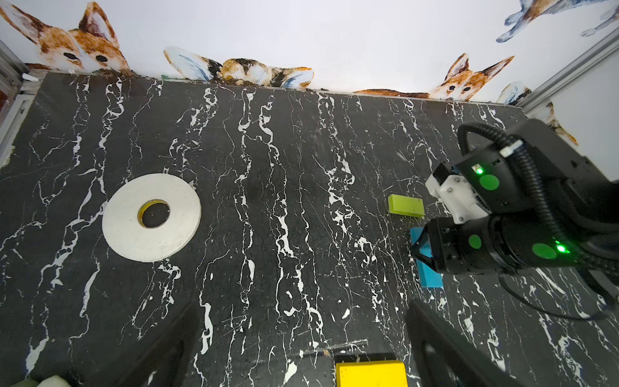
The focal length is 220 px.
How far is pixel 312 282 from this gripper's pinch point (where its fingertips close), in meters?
0.23

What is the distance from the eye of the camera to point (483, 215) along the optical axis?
9.10 inches

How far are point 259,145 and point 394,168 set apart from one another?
0.871 ft

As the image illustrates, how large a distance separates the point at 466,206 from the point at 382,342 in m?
0.20

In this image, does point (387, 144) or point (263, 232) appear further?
point (387, 144)

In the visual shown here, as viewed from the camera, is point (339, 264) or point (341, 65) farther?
point (341, 65)

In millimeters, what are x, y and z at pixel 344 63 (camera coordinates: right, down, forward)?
(88, -251, 460)

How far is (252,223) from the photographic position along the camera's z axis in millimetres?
336

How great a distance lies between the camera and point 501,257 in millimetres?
207

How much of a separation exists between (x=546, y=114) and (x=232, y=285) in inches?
32.92

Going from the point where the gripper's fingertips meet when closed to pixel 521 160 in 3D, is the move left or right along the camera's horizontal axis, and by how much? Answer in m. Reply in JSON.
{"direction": "right", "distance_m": 0.168}

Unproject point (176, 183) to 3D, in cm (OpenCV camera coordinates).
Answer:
(-19.2, -0.7, 32.9)

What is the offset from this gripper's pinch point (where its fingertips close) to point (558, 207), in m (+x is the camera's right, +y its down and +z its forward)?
(0.191, -0.037, 0.066)

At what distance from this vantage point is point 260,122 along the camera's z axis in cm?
41.8

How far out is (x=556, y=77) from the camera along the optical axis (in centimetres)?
53.6

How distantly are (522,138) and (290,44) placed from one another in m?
0.39

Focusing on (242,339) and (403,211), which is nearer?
(242,339)

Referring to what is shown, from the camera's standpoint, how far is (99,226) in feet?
0.97

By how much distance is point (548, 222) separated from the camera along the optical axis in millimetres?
164

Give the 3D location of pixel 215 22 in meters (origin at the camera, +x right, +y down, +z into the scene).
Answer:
(-0.150, -0.269, 0.371)

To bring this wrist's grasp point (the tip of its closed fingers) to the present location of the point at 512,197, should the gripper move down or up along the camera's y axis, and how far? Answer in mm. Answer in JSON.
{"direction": "up", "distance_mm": 44}

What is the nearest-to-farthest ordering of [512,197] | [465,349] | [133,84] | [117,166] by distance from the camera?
1. [465,349]
2. [512,197]
3. [117,166]
4. [133,84]

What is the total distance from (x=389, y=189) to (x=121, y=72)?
1.831 feet

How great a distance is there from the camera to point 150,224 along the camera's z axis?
306 millimetres

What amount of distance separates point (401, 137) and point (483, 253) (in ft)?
0.98

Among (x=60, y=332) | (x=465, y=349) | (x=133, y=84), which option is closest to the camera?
(x=465, y=349)

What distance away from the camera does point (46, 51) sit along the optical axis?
1.238 feet
